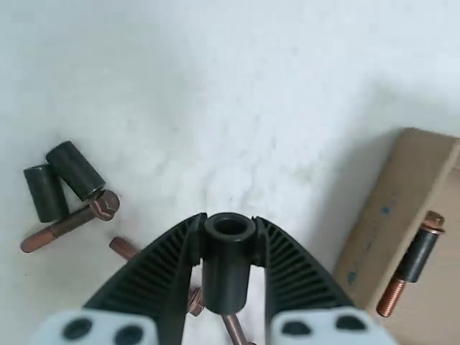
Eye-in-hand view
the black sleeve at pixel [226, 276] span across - 1.8cm
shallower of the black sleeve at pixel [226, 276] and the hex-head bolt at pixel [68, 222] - the black sleeve
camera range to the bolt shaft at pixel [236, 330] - 21.6cm
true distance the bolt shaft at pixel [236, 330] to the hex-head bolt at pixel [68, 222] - 12.8cm
